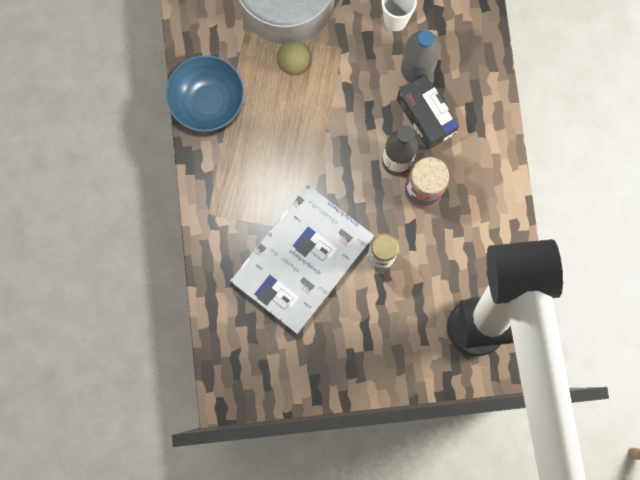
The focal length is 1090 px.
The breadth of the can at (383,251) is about 0.05 meters.
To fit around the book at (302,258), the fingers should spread 0.16 meters.
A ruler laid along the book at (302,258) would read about 0.24 meters.
